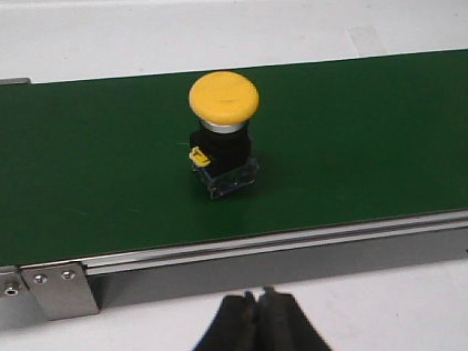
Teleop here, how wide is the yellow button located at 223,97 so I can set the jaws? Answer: 0.038 metres.
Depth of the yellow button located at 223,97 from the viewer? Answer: 0.298 metres.
